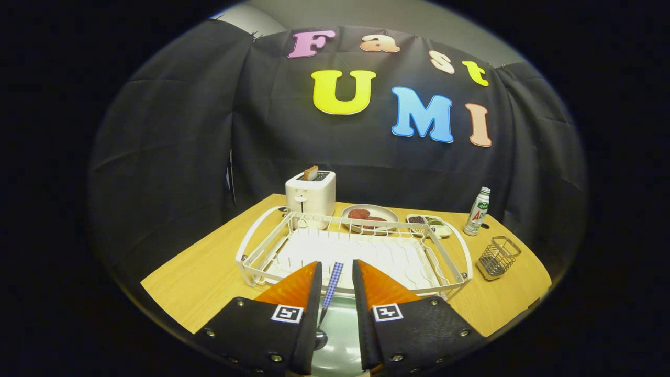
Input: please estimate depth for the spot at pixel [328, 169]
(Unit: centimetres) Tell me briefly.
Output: The estimated depth of the spot at pixel [328, 169] from the camera is 80.5 cm.
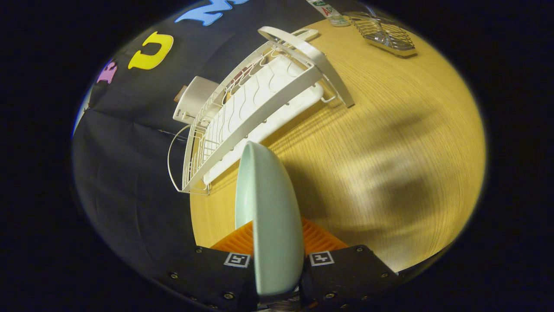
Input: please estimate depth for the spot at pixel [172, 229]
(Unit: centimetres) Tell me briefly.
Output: The estimated depth of the spot at pixel [172, 229] from the camera is 52.5 cm.
